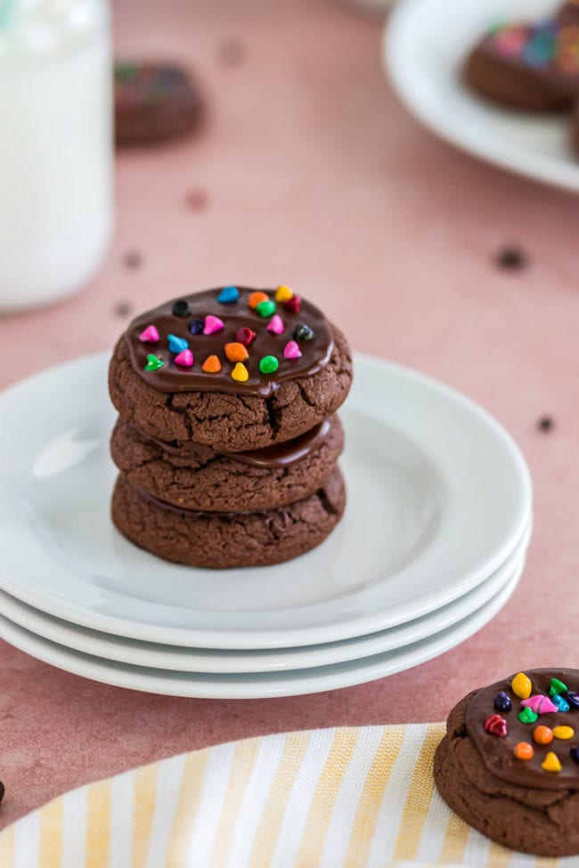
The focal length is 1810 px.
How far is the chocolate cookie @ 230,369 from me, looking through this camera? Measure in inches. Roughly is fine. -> 19
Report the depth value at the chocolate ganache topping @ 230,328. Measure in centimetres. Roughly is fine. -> 50
